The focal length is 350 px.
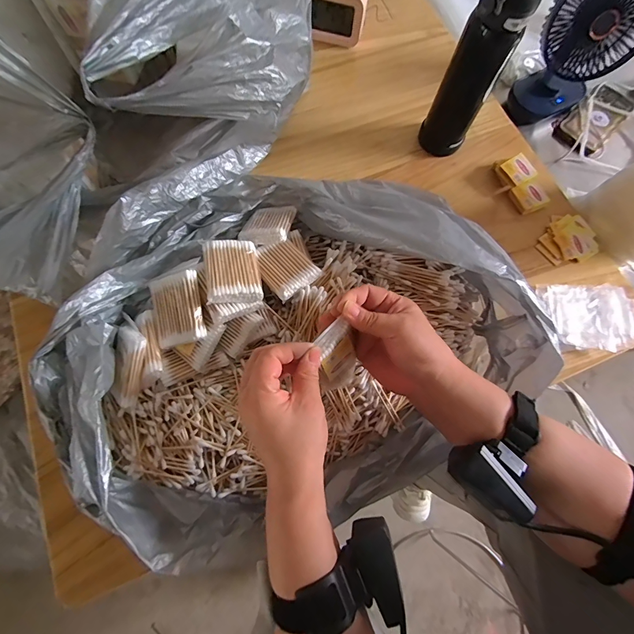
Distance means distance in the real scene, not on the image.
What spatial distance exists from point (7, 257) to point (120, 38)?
0.869 feet

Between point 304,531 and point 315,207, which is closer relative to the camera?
point 304,531

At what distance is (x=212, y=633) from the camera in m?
0.76

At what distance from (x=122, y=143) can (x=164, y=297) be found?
0.31 meters

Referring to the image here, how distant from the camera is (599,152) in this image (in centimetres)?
62.8

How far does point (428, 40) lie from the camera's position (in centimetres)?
62.6

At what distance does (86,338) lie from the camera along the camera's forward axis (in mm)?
310

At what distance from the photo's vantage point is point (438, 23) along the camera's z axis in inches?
25.41

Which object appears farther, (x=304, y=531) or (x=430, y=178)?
(x=430, y=178)

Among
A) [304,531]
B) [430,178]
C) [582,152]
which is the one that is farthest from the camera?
[582,152]

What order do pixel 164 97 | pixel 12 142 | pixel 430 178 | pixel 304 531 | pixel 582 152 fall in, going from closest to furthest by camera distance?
pixel 304 531, pixel 164 97, pixel 12 142, pixel 430 178, pixel 582 152

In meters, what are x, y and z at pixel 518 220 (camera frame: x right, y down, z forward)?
(0.299, -0.143, 0.518)

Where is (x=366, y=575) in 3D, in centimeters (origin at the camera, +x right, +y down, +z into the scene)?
(3.9, 20.4, 27.5)

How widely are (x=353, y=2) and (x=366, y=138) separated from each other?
20.5 cm

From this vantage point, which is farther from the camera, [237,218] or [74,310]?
[237,218]

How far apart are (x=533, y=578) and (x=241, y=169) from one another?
0.58m

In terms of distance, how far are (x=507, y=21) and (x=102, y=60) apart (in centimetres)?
40.1

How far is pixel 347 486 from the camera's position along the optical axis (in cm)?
34.1

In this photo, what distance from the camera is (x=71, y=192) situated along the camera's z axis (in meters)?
0.40

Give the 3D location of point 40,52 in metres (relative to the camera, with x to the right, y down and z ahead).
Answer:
(-0.341, -0.326, 0.431)

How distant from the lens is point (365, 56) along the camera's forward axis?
624mm

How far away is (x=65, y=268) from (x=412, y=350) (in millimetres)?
422

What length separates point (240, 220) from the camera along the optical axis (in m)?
0.45
